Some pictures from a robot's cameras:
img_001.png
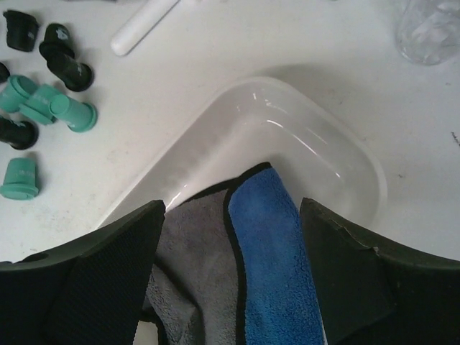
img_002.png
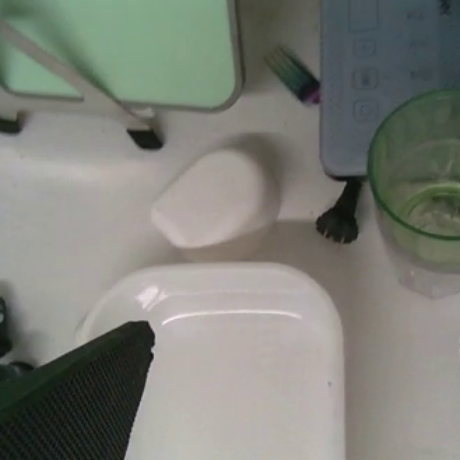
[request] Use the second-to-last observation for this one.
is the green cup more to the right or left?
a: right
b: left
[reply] b
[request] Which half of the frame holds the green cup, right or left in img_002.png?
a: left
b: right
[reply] b
